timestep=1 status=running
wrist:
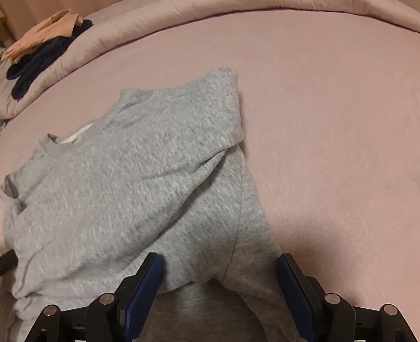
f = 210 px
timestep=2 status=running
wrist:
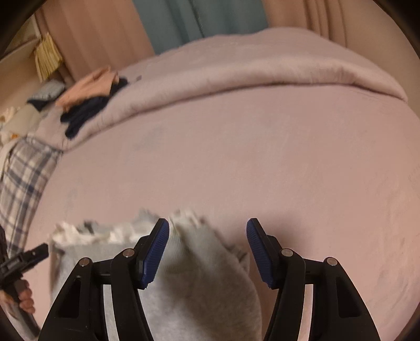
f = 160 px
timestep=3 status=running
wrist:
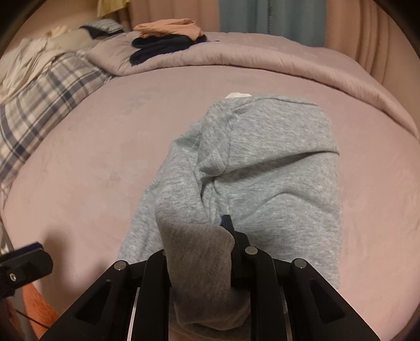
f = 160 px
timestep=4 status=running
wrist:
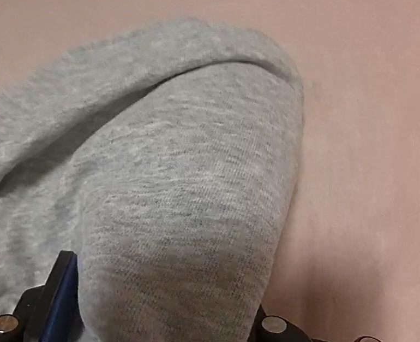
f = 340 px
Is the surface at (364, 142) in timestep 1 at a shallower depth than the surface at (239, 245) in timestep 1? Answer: no
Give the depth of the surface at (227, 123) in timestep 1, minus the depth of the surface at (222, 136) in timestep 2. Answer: -156 mm
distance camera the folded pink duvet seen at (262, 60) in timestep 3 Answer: 409 mm
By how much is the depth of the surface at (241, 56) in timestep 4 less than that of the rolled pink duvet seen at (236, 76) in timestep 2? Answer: 198 mm
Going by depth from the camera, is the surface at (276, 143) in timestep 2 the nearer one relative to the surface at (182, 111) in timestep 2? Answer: yes
